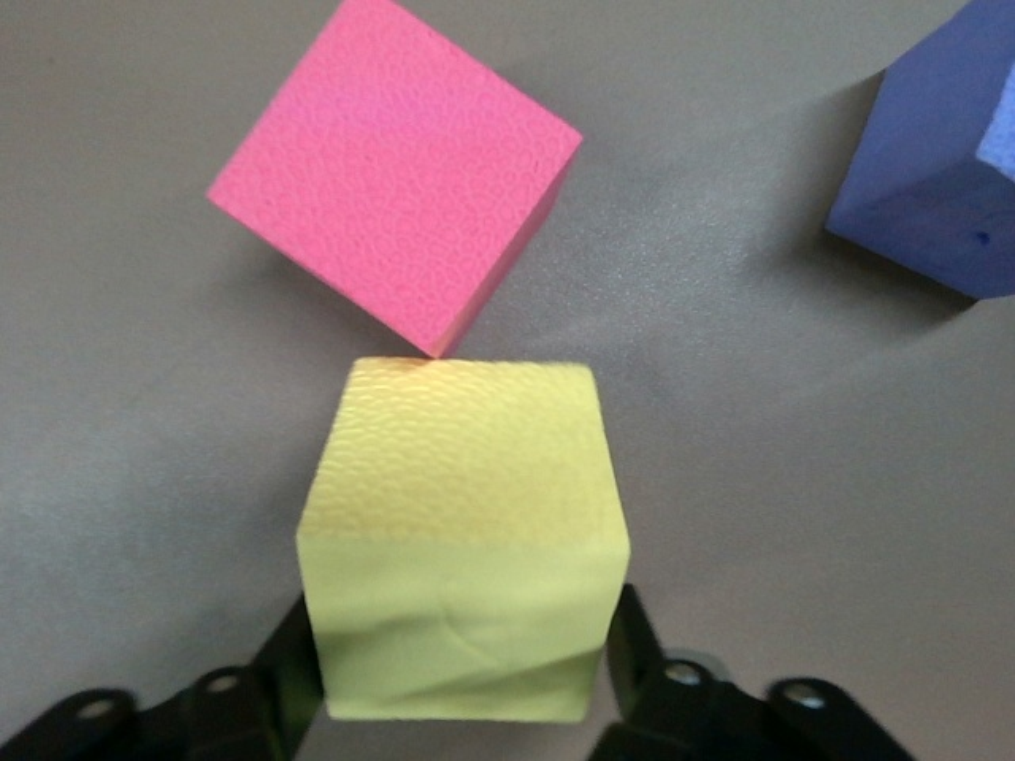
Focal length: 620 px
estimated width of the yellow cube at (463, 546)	5.9 centimeters
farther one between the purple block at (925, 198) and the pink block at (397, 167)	the purple block
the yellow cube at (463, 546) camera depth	10.9 centimeters
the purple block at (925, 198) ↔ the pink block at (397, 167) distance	13.6 centimeters
